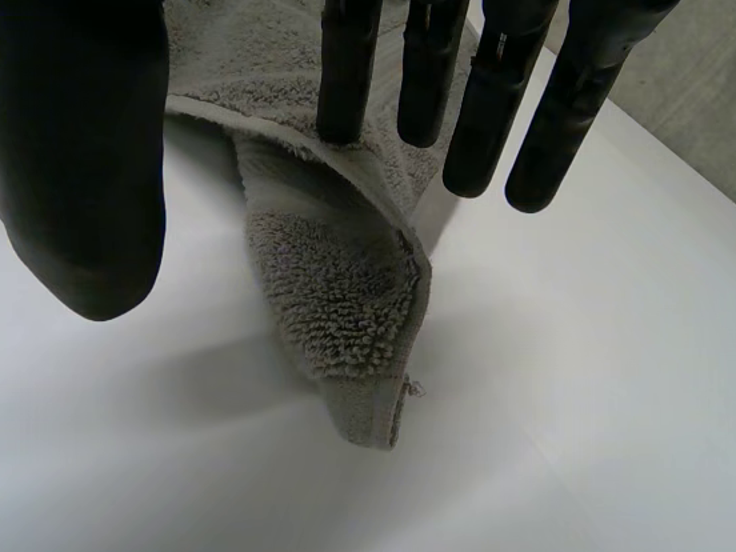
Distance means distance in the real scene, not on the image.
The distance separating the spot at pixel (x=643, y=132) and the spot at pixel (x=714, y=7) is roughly 146mm.
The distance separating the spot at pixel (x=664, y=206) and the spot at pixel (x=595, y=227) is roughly 152mm.
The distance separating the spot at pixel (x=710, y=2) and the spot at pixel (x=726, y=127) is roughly 141mm.
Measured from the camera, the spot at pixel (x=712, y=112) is 608mm away.
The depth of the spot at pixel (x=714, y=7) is 593mm.
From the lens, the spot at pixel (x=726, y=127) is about 601mm away.
